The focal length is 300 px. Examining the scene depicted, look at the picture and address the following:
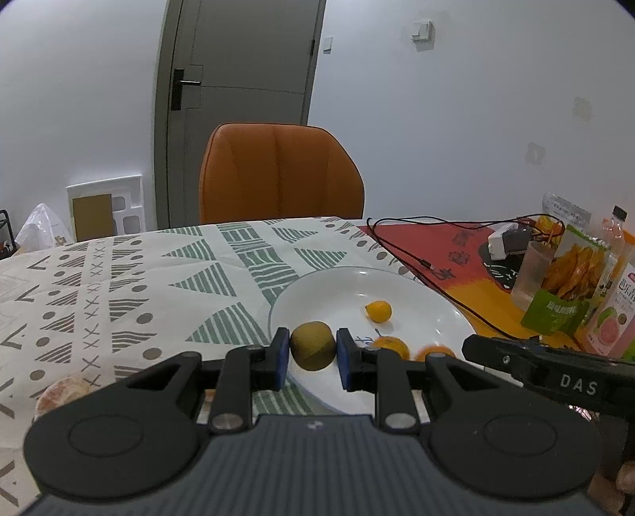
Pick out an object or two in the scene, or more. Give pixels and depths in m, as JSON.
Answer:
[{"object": "greenish fruit", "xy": [312, 345], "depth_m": 0.135}, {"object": "plate", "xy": [448, 317], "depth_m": 0.294}]

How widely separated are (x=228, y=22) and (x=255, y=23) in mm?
156

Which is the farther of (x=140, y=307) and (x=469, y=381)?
(x=140, y=307)

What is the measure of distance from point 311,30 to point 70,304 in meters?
1.80

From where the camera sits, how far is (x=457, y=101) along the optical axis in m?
0.77

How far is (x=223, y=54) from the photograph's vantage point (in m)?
1.22

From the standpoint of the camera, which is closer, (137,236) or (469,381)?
(469,381)

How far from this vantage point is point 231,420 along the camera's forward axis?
0.195ft

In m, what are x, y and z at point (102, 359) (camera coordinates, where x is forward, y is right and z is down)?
(0.205, -0.190, 0.085)

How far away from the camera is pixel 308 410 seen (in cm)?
21.3

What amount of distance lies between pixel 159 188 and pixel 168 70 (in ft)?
2.15

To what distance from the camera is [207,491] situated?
3.8 centimetres

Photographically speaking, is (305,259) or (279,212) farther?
(279,212)

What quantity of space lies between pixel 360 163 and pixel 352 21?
0.79 metres

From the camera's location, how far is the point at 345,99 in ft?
4.24

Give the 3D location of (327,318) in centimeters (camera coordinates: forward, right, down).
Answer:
(30.4, 1.3, 5.5)

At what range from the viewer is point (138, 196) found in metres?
1.38

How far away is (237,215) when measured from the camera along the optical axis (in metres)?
0.67
